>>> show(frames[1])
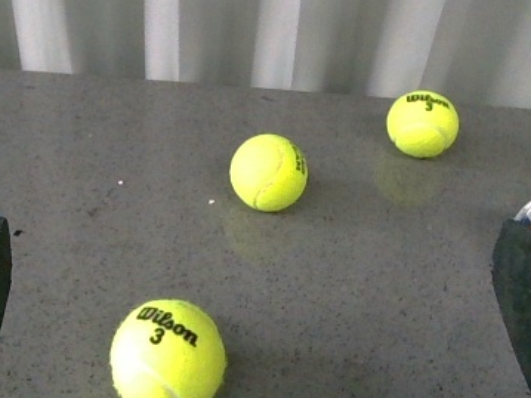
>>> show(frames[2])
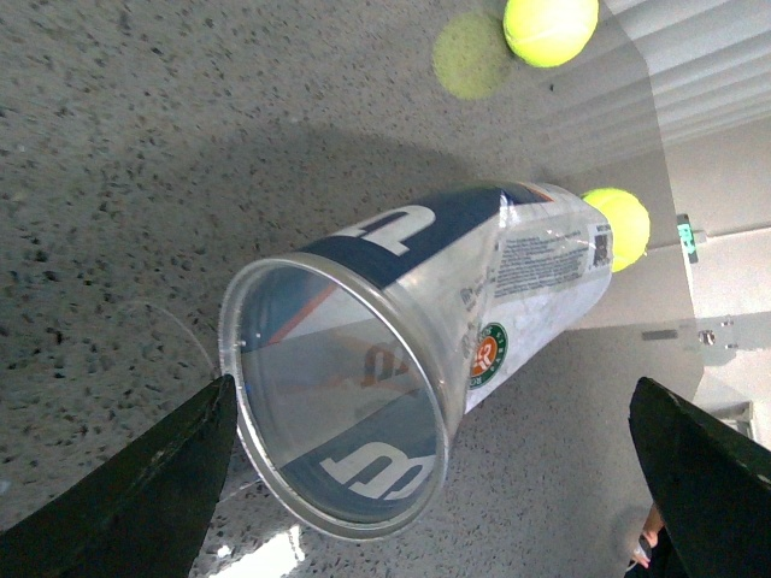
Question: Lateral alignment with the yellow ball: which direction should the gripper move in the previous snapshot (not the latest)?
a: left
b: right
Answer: a

